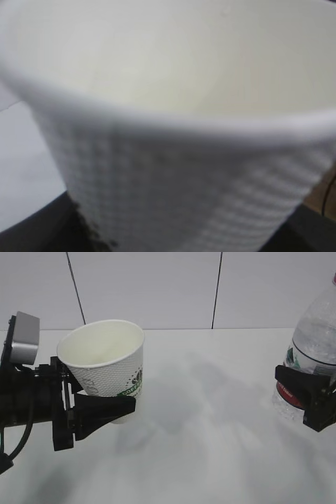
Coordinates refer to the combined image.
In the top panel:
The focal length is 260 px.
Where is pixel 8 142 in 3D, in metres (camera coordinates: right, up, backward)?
(-0.279, -0.043, -0.457)

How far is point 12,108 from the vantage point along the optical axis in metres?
0.550

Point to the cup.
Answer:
(173, 173)

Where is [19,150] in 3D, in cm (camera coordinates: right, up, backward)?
(-25.0, -5.6, -43.9)

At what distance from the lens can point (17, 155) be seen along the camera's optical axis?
1.406ft

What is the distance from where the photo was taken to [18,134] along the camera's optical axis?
1.561ft

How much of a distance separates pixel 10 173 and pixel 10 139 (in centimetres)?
9.1

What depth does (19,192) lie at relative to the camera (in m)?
0.364

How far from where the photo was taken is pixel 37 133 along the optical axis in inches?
18.95

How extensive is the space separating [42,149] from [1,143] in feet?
0.257

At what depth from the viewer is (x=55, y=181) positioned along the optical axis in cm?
38.7

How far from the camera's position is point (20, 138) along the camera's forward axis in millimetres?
467

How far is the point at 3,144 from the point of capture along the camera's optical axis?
0.450 meters

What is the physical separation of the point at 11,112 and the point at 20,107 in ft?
0.080
